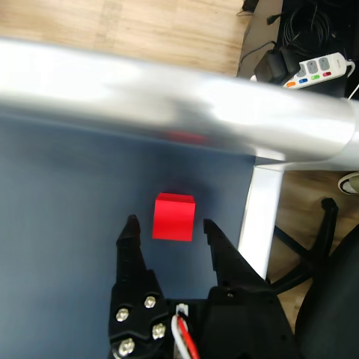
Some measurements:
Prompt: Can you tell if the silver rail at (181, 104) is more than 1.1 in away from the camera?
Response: yep

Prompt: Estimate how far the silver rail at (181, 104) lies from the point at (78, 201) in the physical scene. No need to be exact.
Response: 5 in

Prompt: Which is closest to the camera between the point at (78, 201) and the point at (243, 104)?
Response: the point at (243, 104)

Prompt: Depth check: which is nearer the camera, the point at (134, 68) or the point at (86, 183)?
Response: the point at (134, 68)

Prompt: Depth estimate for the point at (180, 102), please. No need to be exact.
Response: 2 in

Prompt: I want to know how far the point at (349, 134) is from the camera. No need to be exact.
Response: 2 in

